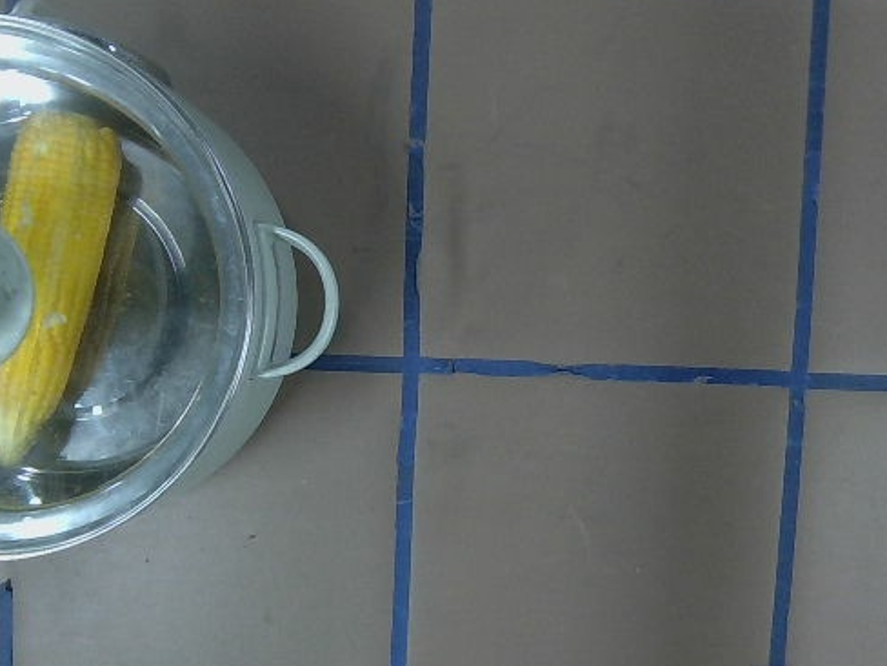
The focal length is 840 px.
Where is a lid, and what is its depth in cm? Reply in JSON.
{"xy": [44, 255], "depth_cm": 41.2}
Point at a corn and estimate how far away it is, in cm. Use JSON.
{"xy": [64, 161], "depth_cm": 40.9}
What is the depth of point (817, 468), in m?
0.516
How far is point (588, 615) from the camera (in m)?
0.522
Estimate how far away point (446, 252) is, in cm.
50.6
